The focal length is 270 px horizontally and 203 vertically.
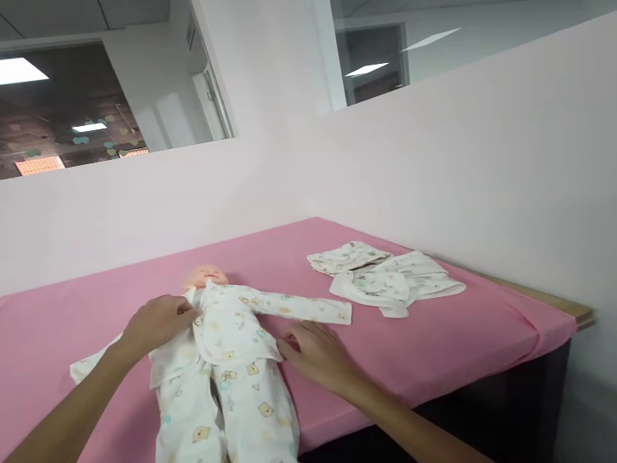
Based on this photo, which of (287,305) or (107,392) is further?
(287,305)

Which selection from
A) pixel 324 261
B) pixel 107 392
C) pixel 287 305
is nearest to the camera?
pixel 107 392

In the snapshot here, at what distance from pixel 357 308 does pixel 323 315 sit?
6.9cm

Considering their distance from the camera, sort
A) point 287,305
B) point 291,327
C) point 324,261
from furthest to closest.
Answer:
point 324,261 > point 287,305 > point 291,327

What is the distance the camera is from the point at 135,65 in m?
1.617

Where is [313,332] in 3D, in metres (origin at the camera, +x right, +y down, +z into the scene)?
(0.001, 0.195, 0.433)

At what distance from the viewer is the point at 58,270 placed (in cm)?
85.8

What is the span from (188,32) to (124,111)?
10.488 ft

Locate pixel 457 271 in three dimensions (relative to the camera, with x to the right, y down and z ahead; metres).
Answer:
(0.288, 0.104, 0.679)

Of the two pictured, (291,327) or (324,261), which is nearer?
(291,327)

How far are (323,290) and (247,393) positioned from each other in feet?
1.098

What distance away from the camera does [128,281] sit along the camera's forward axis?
0.753 metres

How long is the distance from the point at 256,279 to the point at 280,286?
0.076m

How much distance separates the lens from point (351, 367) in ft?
1.300

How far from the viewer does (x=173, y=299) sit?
1.247ft

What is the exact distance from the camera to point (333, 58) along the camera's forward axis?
78.8cm

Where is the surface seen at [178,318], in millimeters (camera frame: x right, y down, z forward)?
(-186, 169, 370)

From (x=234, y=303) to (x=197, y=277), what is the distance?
0.420ft

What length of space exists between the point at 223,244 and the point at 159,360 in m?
0.631

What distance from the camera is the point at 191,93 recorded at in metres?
1.767

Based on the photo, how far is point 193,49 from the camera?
1.499 meters

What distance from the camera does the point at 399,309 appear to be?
0.564 meters

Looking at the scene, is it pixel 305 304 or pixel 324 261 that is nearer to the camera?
pixel 305 304
